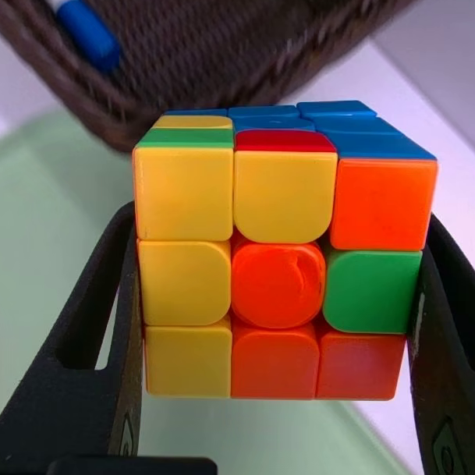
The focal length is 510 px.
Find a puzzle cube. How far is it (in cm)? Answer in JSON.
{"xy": [283, 157], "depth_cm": 9.9}
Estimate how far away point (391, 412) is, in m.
0.253
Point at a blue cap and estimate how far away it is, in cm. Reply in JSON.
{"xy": [89, 32], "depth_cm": 25.8}
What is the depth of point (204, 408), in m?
0.242
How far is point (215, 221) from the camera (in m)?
0.104
